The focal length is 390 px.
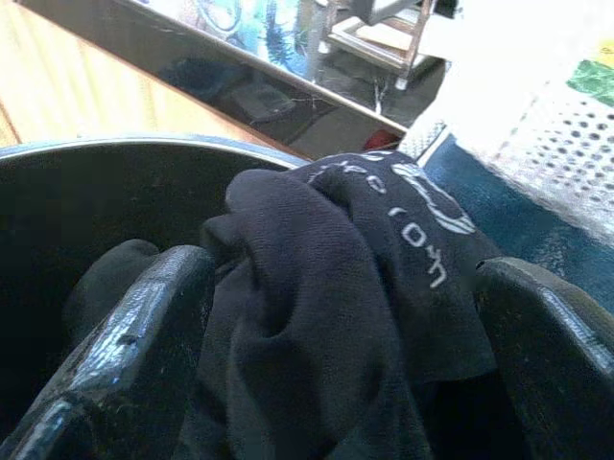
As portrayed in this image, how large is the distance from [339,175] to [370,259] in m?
0.04

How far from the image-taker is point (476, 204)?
0.27 meters

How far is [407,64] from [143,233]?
1.084 feet

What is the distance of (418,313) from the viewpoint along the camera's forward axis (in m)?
0.11

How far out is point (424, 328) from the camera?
11.3 cm

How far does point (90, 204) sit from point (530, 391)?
0.722ft

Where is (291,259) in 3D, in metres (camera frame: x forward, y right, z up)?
(0.110, -0.005, -0.009)

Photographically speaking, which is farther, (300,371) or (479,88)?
(479,88)

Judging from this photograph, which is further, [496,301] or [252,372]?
[252,372]

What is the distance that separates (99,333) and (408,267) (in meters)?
0.08

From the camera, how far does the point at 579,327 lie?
6.7cm

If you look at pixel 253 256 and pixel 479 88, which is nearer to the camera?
pixel 253 256

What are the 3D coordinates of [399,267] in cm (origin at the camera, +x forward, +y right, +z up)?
(11.2, 2.6, -1.1)

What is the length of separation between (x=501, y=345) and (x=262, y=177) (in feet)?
0.28

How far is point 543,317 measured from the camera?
7.4 centimetres

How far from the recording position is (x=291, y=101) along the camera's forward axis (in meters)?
0.44

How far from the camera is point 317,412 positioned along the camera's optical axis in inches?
4.21

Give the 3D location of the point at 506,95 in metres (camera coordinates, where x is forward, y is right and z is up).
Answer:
(0.208, 0.107, 0.073)

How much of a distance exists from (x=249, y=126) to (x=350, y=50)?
0.521ft

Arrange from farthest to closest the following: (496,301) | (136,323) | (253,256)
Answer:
(253,256) → (496,301) → (136,323)

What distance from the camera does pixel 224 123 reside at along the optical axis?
0.51 m

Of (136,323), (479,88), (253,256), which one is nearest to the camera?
(136,323)

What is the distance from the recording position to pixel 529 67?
0.19 meters
